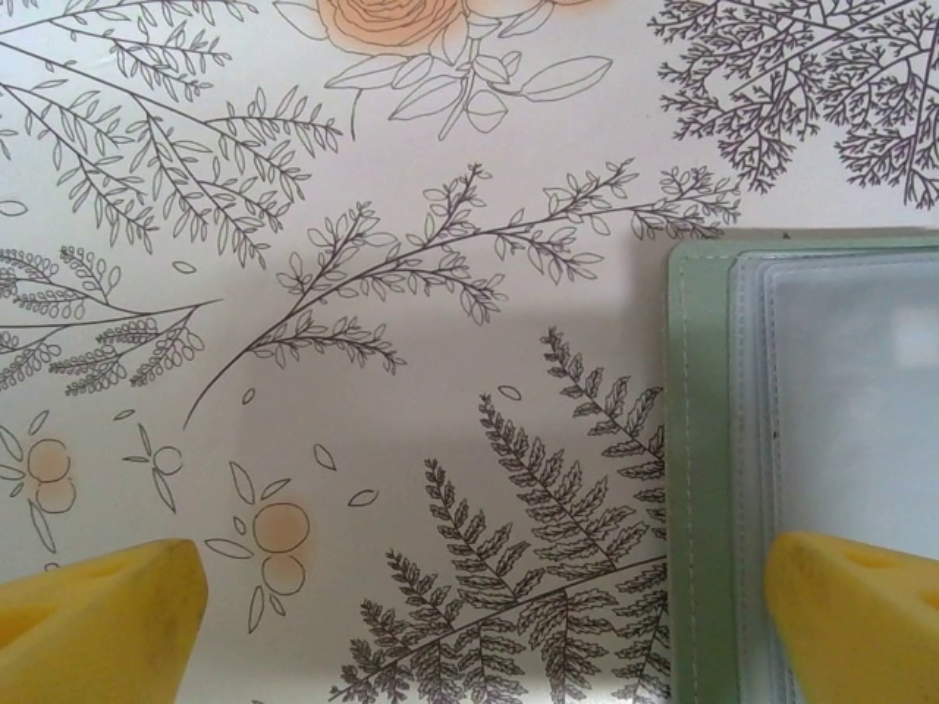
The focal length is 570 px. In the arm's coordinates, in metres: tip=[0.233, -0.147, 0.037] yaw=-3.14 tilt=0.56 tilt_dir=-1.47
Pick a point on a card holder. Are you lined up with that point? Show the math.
Card holder: pixel (832, 345)
Spot straight below the gripper: (493, 529)
Error right in the picture ≈ 0.068 m
Error up in the picture ≈ 0.037 m
Picture right, in the arm's axes = (cos(yaw), sin(yaw)) = (cos(-3.14), sin(-3.14)) = (-1.000, -0.002)
Picture up, in the arm's axes = (-sin(yaw), cos(yaw)) = (0.002, -1.000)
Move = error right * picture right + error up * picture up = 0.068 * (-1.000, -0.002) + 0.037 * (0.002, -1.000) = (-0.068, -0.037) m
Target = tip + move = (0.233, -0.147) + (-0.068, -0.037) = (0.165, -0.184) m
Distance to move = sqrt((-0.068)^2 + (-0.037)^2) = 0.077 m
Lined up (within 0.02 m)? 0.077 >= 0.02, so no
